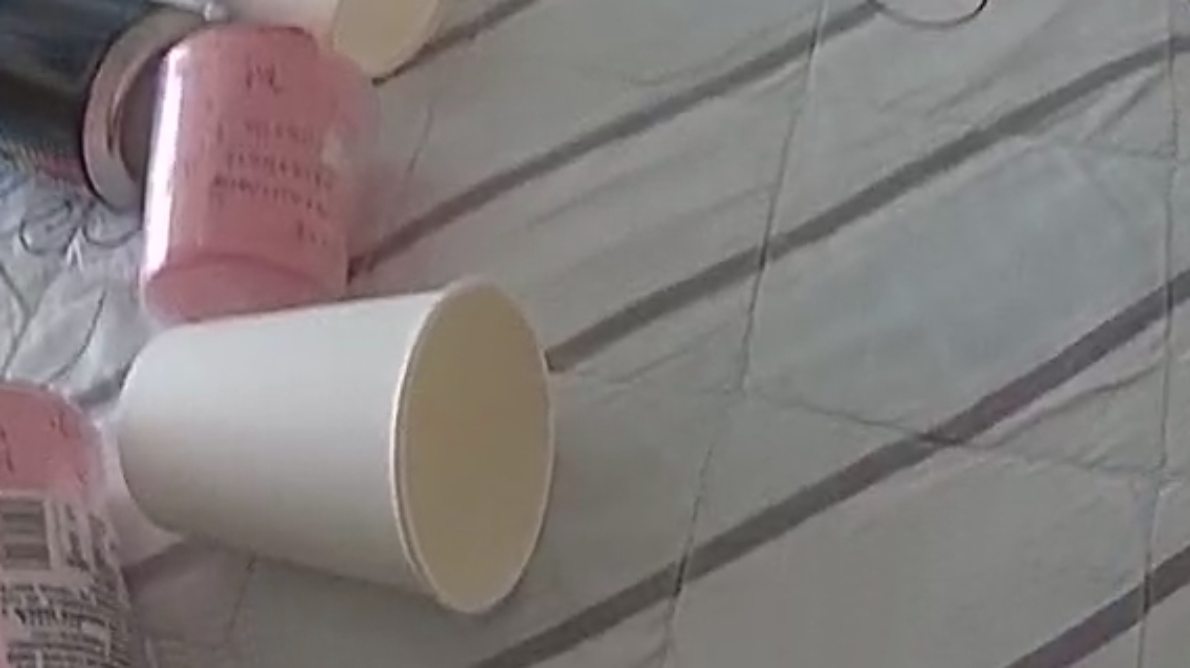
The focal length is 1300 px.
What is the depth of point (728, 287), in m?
0.333
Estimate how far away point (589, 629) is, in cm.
29.3
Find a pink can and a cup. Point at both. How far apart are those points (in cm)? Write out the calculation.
Pink can: pixel (258, 130), depth ≈ 31.0 cm
Cup: pixel (363, 434), depth ≈ 24.8 cm
Difference across the image ≈ 8.7 cm
Depth difference = 31.0 - 24.8 = 6.2 cm
Total distance = sqrt(difference across the image^2 + depth difference^2) = sqrt(8.7^2 + 6.2^2) = 10.7 cm
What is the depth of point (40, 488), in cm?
27.2
